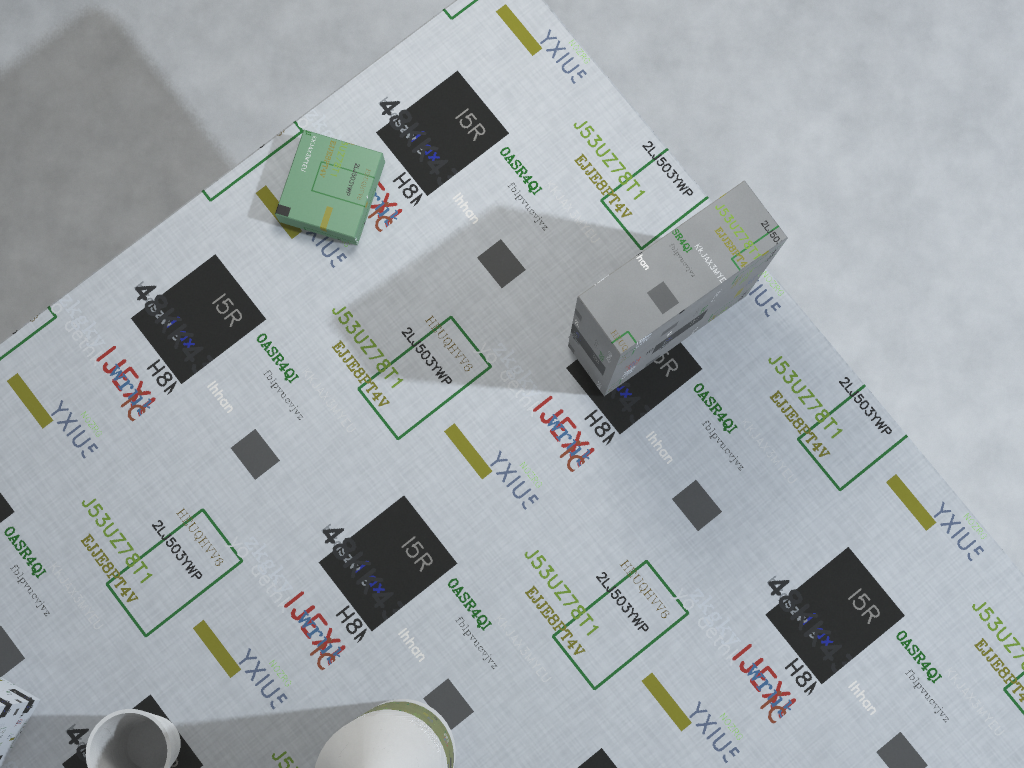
So how far away from us is the cup at [133, 741] in this picture (metres)? -> 1.29
Estimate, in the real 3D scene, the distance from pixel [2, 752] to the box at [673, 287]. Give it in metres. -> 0.66
Estimate how far the cup at [133, 741] lies from pixel [238, 153] in the physical scene. Give it in metres. -> 0.94
What is the distance between the camera and the box at [673, 287] (metres)? -> 1.14
Pixel [2, 752]: less than 2 m from camera? (Y/N) -> Y
